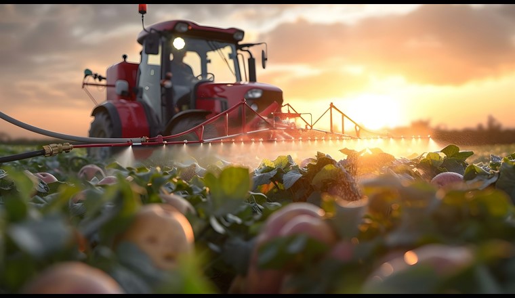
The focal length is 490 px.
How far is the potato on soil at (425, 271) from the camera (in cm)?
71.2
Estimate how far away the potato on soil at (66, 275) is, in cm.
69.1
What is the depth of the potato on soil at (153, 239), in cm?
91.1
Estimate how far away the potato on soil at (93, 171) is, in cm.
413.3
